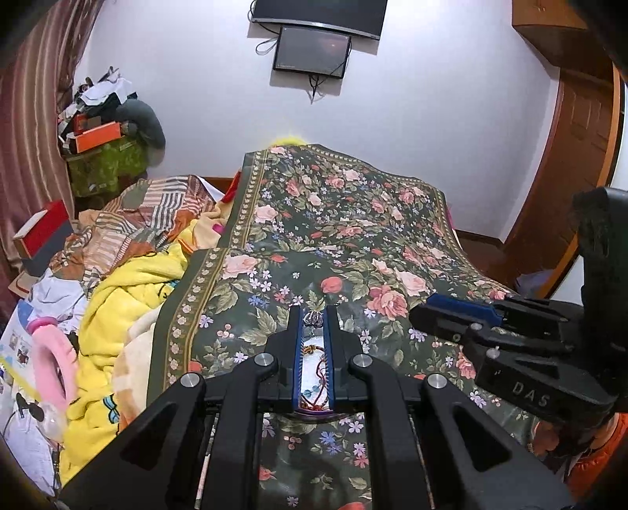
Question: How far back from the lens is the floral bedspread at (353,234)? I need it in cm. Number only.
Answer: 49.7

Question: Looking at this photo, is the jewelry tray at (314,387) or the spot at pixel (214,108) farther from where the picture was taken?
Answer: spot at pixel (214,108)

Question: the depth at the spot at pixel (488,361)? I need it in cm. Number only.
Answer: 8.1

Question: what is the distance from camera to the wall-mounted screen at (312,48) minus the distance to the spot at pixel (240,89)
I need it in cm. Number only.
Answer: -16.6

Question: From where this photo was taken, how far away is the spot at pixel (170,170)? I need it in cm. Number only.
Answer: 133.7

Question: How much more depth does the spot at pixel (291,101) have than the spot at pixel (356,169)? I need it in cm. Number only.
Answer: 41.0

